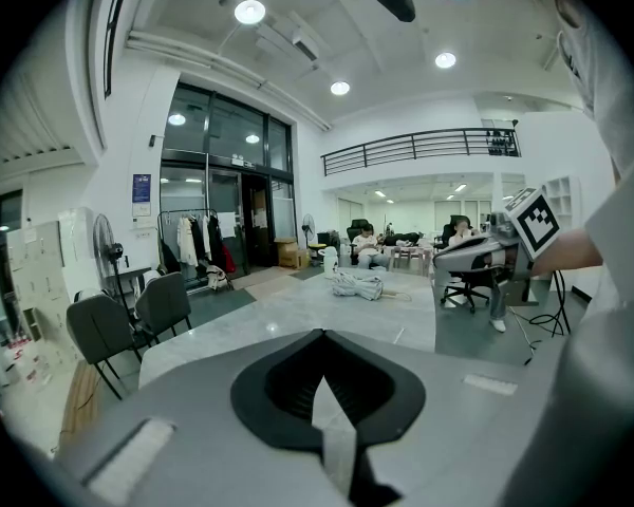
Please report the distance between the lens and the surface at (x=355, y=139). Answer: 441.1 cm
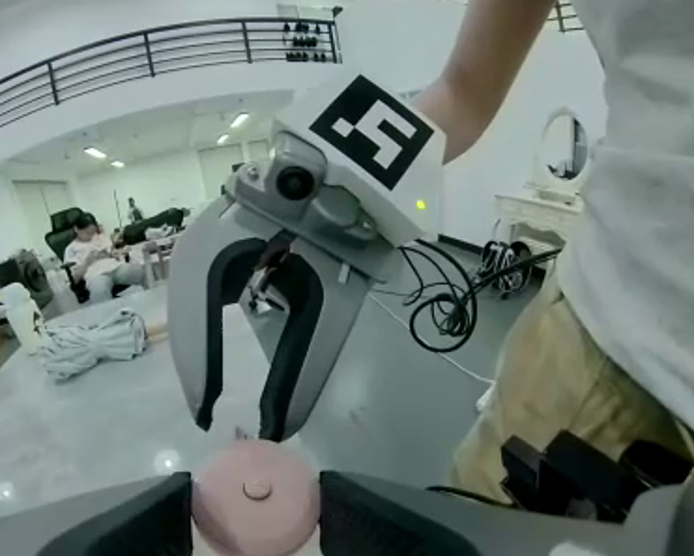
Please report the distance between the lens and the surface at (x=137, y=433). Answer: 25.7 cm
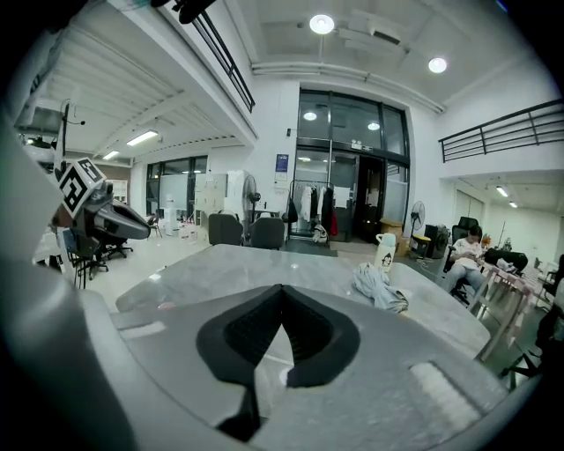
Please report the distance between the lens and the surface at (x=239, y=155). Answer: 310.3 cm
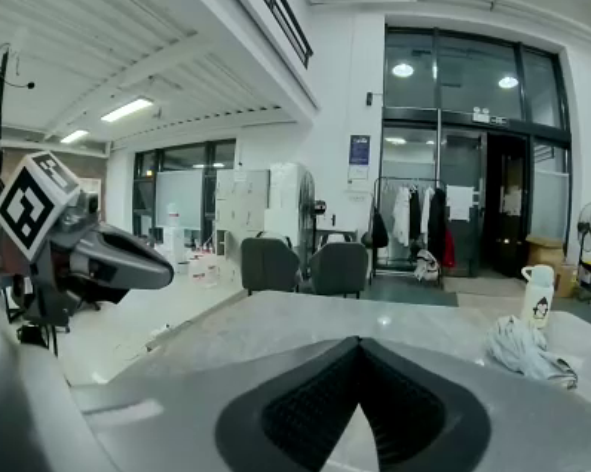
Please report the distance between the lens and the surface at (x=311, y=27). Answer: 301.0 cm
